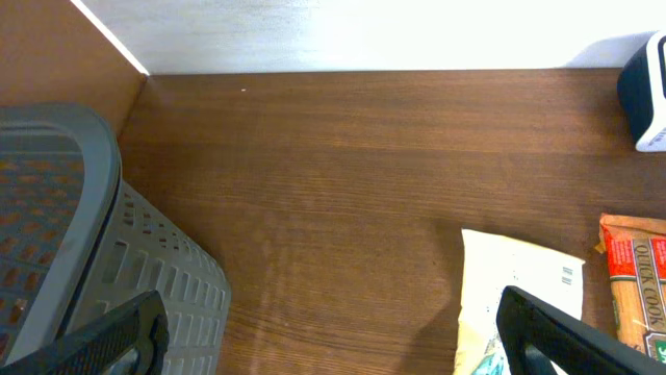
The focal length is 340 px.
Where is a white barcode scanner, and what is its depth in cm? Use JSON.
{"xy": [641, 82], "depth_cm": 42.0}
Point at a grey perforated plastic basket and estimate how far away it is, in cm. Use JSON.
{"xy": [102, 256], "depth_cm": 19.5}
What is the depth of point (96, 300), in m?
0.20
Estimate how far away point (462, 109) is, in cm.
49.9
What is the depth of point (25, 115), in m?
0.23
